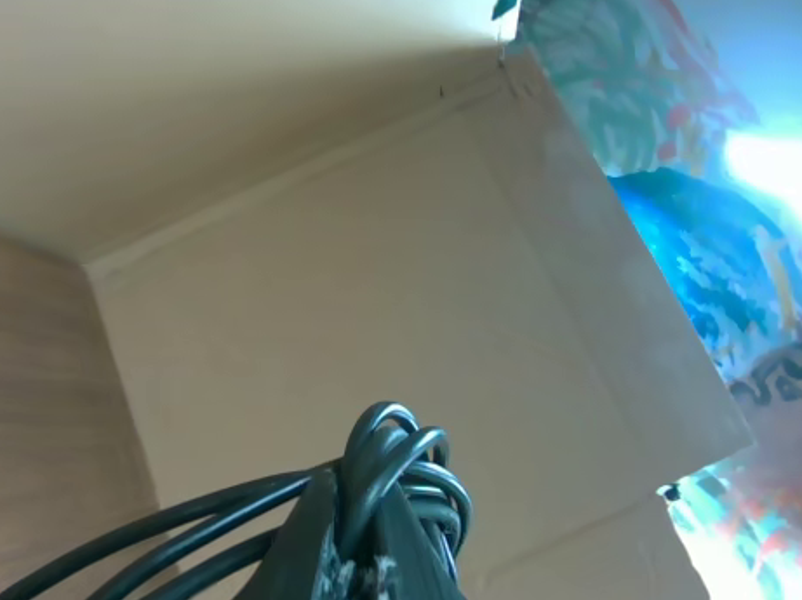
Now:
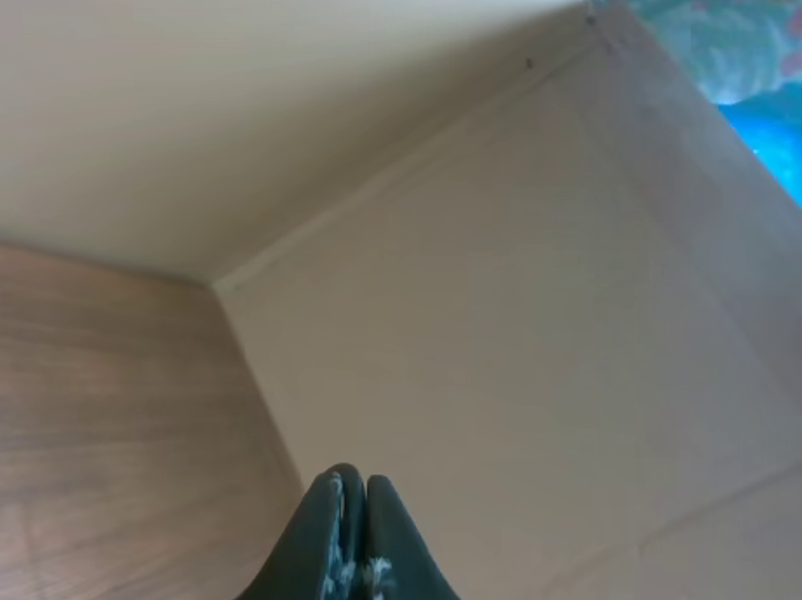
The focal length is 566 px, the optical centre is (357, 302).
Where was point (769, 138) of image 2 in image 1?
[643, 213]
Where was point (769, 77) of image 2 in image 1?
[648, 159]
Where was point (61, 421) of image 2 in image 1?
out of view
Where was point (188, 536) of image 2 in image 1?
[1, 537]
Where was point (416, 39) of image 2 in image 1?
[332, 43]
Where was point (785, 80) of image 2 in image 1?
[660, 165]
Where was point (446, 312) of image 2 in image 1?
[328, 325]
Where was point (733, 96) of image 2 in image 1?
[618, 170]
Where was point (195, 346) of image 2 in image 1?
[50, 328]
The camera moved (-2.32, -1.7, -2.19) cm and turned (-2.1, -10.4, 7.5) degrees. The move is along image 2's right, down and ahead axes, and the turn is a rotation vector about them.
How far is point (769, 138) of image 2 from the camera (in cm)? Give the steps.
Same point in image 1: (643, 213)
Lens distortion: small
Corrected for the turn = (643, 213) rotated by (2.1, 10.4, -7.5) degrees = (771, 131)
Disparity in y = 131 - 138 = -7 px, too small to triangulate
Estimated depth ≈ 216.8 cm
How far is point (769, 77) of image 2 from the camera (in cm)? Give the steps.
Same point in image 1: (648, 159)
Lens distortion: small
Corrected for the turn = (648, 159) rotated by (2.1, 10.4, -7.5) degrees = (771, 69)
Disparity in y = 69 - 77 = -8 px, too small to triangulate
Estimated depth ≈ 218.4 cm
